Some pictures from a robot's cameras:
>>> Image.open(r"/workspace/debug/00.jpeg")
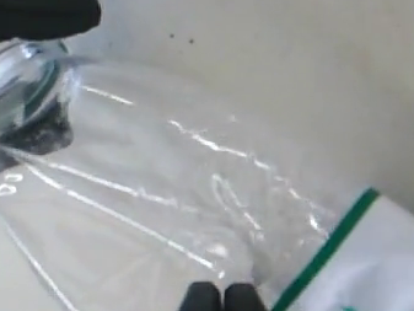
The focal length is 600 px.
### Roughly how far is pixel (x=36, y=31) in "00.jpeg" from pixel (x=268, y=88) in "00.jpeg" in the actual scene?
2.0 inches

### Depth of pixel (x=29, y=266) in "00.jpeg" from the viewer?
8.6 inches

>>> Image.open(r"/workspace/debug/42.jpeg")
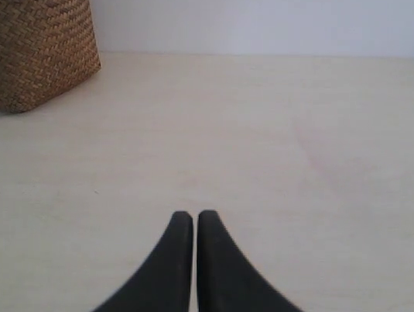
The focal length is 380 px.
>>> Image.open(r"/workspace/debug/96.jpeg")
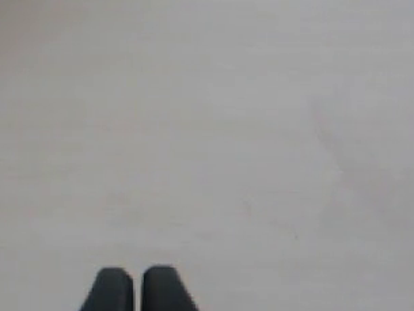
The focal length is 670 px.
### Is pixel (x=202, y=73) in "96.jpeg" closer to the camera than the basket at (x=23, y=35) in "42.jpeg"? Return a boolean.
false

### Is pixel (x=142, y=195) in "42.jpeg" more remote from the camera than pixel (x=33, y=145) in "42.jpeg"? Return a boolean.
false

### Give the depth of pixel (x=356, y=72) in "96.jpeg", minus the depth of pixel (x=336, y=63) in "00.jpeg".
16.6 inches

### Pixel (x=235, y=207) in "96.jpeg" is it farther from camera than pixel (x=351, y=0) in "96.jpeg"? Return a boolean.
false

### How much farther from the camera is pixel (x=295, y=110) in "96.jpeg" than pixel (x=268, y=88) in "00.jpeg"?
14.2 inches

